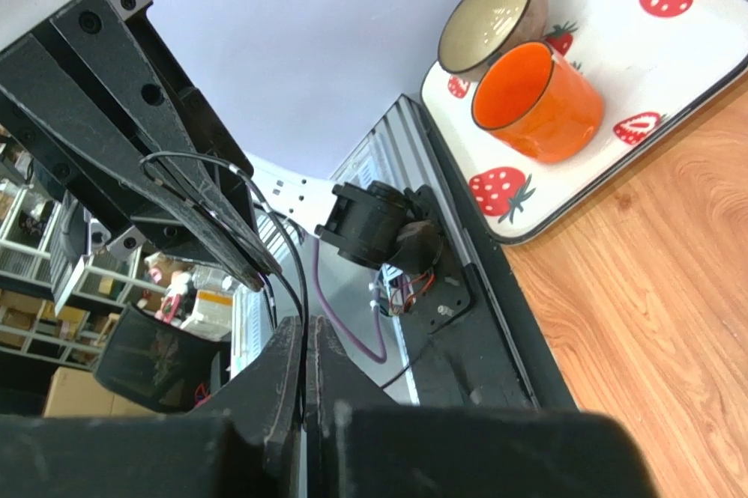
Which would the camera see as farther away: the orange cup near x=538, y=103 or the brown bowl near x=492, y=25? Reply in plain English.
The brown bowl, it's more distant.
Figure out the length of the orange cup near x=538, y=103. Reply in plain English.
116 millimetres end to end.
